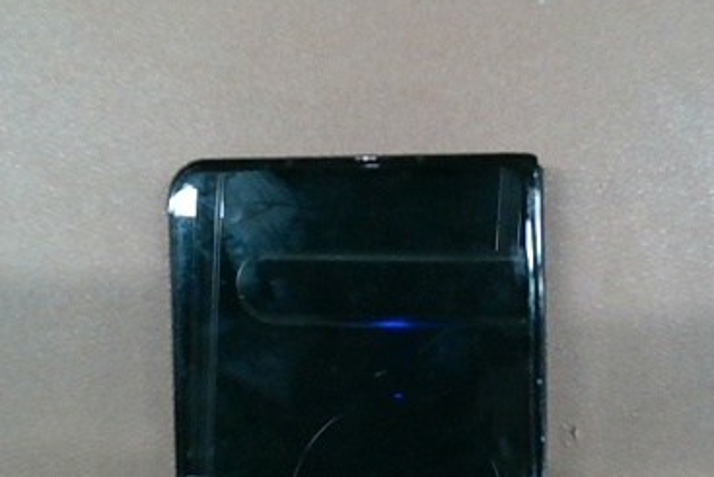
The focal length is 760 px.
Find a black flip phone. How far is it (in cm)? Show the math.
Pixel: (358, 296)
Edge pixels: (177, 462), (542, 452)
Apparent size = √((542 − 177)² + (462 − 452)²) = 365 px
Actual size ≈ 6.8 cm
Distance = focal length × actual size / apparent size = 760 × 6.8 / 365 = 14.2 cm
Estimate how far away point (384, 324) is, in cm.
13.8
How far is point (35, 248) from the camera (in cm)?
15.2
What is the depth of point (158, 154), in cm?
15.1
